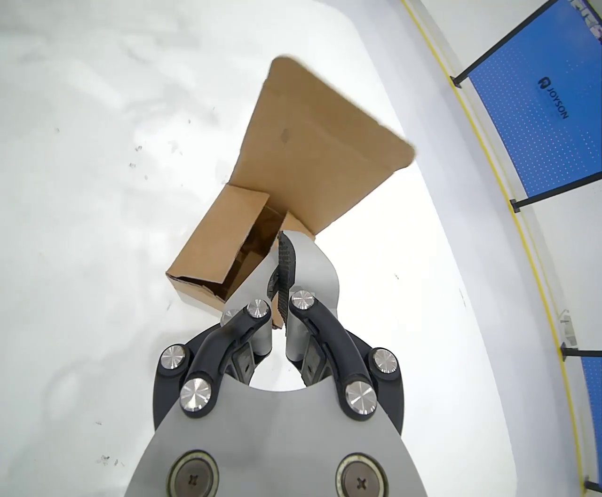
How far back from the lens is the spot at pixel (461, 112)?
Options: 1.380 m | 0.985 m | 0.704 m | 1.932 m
1.932 m

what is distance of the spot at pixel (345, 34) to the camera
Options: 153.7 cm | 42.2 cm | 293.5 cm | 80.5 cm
42.2 cm

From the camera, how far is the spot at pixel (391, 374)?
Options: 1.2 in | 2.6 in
2.6 in

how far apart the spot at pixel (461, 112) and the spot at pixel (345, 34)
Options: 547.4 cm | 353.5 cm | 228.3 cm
228.3 cm

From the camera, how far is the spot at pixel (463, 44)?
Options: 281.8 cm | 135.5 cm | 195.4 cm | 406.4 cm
195.4 cm

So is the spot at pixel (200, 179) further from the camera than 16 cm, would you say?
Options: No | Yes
Yes

